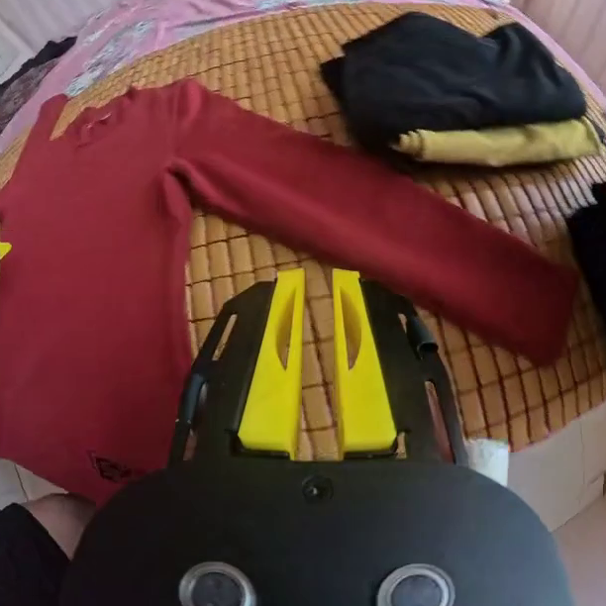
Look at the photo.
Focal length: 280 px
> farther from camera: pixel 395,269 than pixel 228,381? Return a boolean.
true
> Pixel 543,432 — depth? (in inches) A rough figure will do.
8 inches
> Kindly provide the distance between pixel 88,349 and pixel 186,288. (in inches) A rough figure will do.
6 inches
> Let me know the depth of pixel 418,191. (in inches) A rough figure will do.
10 inches
